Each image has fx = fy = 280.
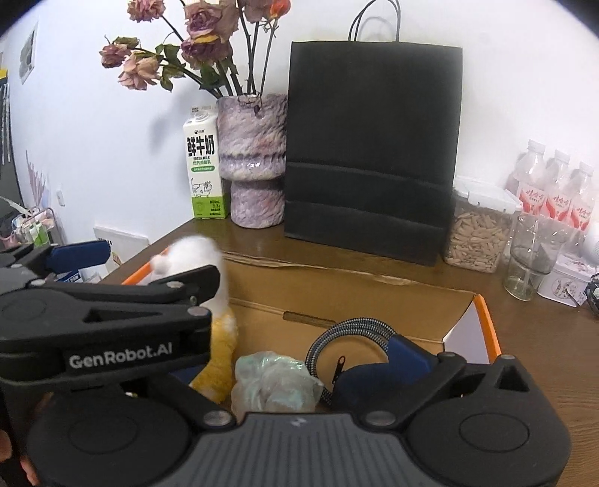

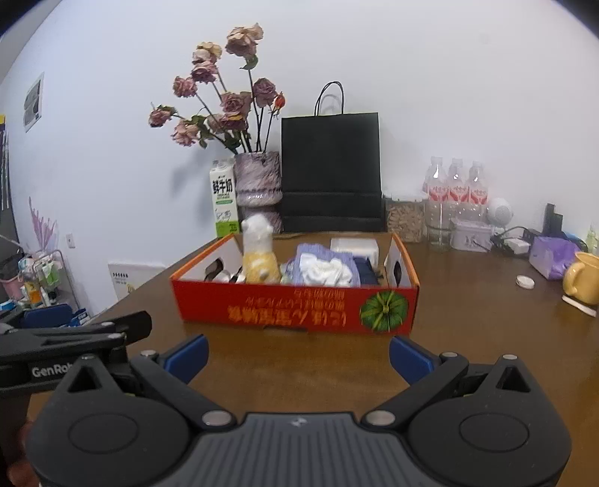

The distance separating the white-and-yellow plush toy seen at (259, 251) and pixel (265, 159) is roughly 34.0 cm.
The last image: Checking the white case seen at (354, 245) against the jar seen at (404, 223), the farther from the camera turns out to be the jar.
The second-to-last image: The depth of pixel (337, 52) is 30.3 cm.
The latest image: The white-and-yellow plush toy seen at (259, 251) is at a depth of 46.4 cm.
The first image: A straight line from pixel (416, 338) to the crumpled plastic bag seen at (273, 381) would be 16.6 cm long.
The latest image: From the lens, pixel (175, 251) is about 102.4 cm away.
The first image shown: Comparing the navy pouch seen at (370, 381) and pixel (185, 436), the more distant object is the navy pouch seen at (370, 381).
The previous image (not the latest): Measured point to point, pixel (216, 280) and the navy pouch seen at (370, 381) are 12.8 cm apart.
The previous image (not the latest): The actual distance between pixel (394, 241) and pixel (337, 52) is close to 29.8 cm.
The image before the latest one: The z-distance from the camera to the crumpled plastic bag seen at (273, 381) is 17.6 cm.
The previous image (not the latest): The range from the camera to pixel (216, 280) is 14.4 cm.
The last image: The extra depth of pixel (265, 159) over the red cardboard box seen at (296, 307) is 34.5 cm.
